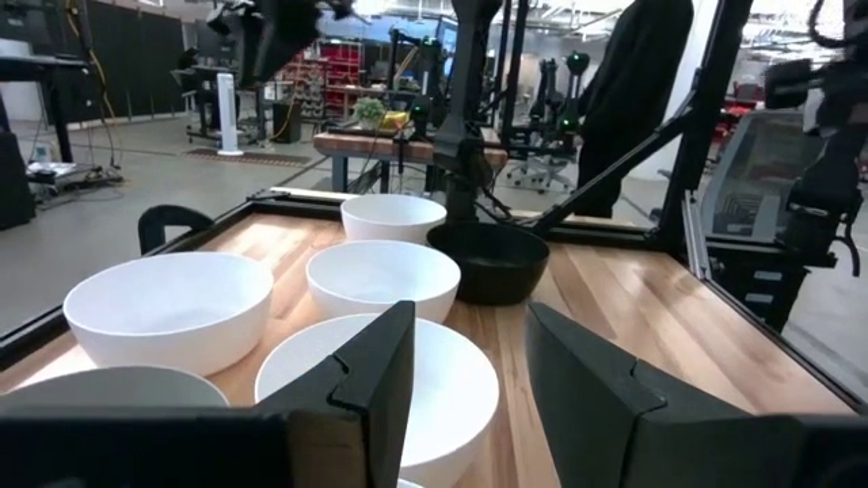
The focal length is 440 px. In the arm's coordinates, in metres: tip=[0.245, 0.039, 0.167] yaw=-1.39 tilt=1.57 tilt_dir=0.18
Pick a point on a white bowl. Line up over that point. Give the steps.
White bowl: pixel (170, 311)
Going straight down, the gripper lands: below the image
Offset right in the image ≈ -0.269 m
Offset up in the image ≈ 0.297 m
Image right, in the arm's axes = (cos(yaw), sin(yaw)) = (cos(-1.39), sin(-1.39)) = (0.180, -0.984)
Image up, in the arm's axes = (-sin(yaw), cos(yaw)) = (0.984, 0.180)
Move = offset right × image right + offset up × image up = -0.269 × (0.180, -0.984) + 0.297 × (0.984, 0.180) = (0.244, 0.318) m
Target = tip + move = (0.245, 0.039) + (0.244, 0.318) = (0.489, 0.357) m
Distance to move = √(0.244² + 0.318²) = 0.401 m
Lined up before the move (within 0.02 m)? 0.401 ≥ 0.02, so no
